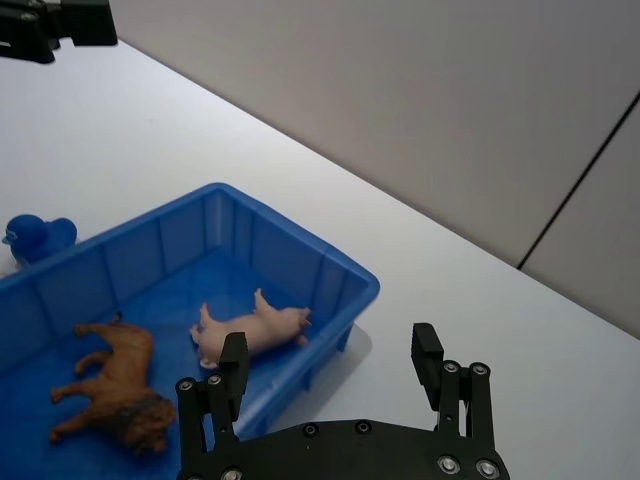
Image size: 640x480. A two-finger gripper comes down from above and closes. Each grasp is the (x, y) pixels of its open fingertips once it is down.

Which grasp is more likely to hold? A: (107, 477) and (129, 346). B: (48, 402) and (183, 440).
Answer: B

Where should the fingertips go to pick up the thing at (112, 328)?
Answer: [[99, 453], [151, 332]]

